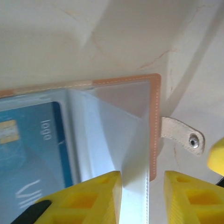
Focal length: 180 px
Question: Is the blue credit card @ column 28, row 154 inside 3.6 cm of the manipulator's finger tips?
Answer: No.

